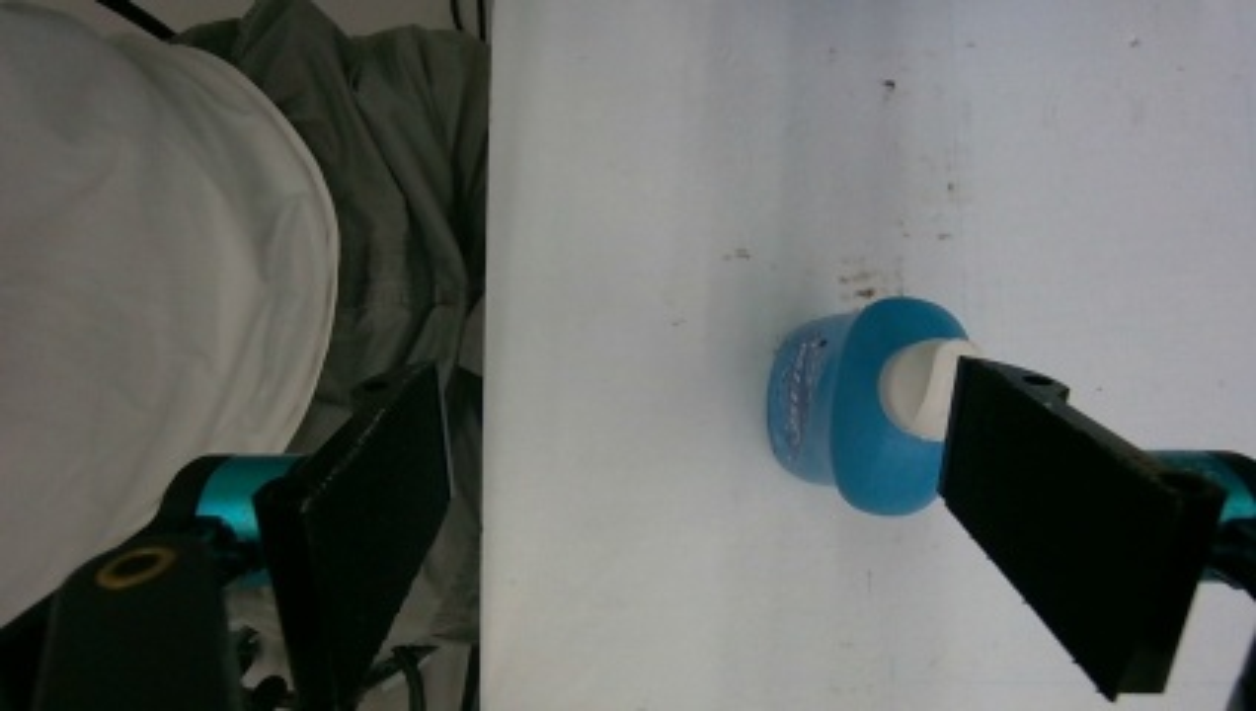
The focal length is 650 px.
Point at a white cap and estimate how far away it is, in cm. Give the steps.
Pixel: (916, 374)
Edge pixels: (902, 429), (940, 339)
Span in the image = √((940 - 902)² + (429 - 339)²) = 98 px
Real span ≈ 3.2 cm
Depth = focal length · real span / span in the image = 650 · 3.2 / 98 = 21.2 cm
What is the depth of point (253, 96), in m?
0.403
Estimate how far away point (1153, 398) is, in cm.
38.5
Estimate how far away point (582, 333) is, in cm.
40.7
